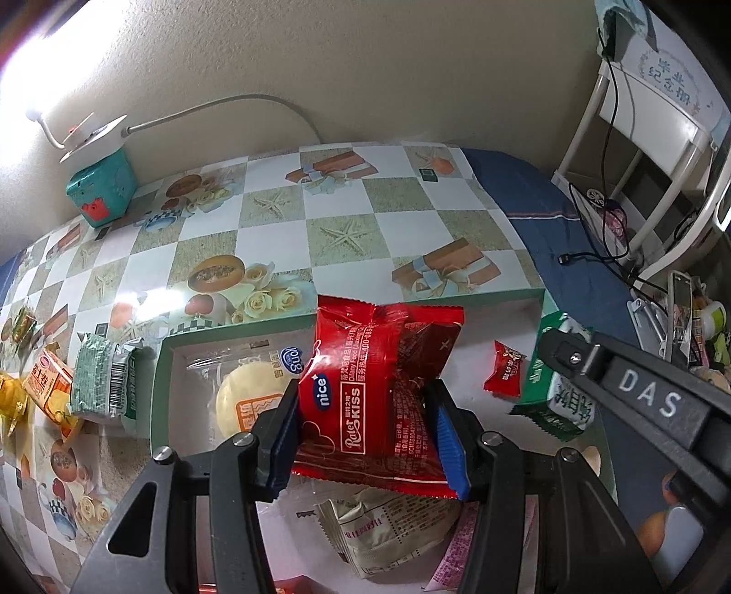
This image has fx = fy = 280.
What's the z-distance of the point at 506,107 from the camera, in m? 0.311m
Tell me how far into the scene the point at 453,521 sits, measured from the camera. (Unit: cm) 11.9cm
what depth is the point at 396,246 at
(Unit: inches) 9.4in
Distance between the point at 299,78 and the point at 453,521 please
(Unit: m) 0.436m
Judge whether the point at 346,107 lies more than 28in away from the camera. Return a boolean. false
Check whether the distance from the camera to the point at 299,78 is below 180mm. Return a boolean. false
